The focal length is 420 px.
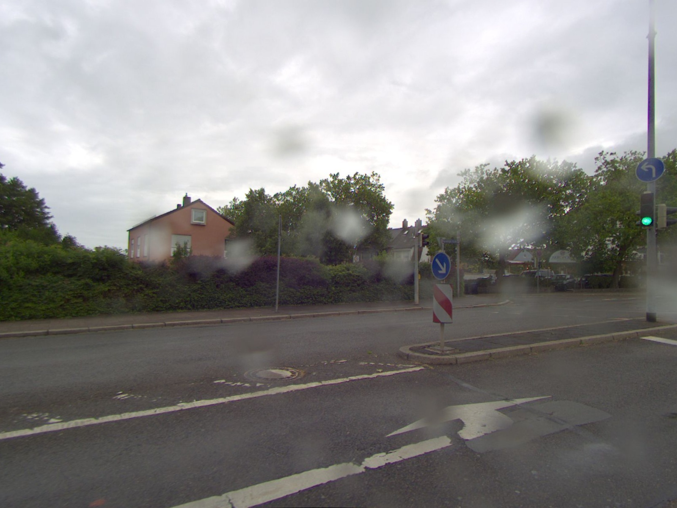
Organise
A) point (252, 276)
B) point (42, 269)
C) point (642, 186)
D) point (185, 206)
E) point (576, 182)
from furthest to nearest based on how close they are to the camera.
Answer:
point (185, 206)
point (576, 182)
point (642, 186)
point (252, 276)
point (42, 269)

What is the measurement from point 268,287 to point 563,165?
113 ft

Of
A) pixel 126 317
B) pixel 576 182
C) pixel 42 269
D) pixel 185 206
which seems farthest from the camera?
pixel 185 206

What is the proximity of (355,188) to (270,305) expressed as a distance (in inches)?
1632

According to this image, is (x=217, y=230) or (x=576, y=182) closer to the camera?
(x=576, y=182)

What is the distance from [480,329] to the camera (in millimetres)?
6397

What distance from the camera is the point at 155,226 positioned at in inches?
1579

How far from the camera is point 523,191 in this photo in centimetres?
3807

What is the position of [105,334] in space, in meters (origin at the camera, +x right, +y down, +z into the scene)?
(-7.16, 2.36, 12.44)

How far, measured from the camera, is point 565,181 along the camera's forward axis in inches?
1494

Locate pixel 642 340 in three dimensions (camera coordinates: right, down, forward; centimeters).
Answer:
(571, 157, 810)

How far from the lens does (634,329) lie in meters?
9.23

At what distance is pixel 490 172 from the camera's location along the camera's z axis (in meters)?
39.5

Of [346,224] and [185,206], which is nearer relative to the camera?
[346,224]

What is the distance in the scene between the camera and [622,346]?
25.1 feet

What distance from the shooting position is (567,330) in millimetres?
8453

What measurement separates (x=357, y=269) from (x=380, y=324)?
11336 mm

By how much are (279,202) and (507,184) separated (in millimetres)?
36949

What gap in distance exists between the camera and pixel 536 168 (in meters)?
38.0

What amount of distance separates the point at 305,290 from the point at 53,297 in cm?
848

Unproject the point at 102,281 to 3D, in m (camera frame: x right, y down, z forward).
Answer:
(-7.21, 0.82, 12.38)

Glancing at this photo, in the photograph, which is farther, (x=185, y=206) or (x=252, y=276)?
(x=185, y=206)

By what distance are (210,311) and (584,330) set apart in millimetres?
9724
